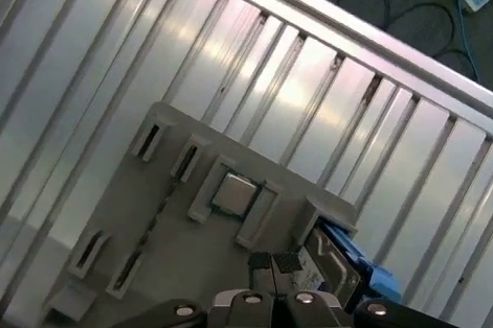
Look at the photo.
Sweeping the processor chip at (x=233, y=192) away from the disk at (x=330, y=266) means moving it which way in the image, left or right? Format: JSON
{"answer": "left"}
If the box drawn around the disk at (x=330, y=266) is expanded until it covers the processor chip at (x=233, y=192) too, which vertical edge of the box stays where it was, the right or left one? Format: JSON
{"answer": "right"}
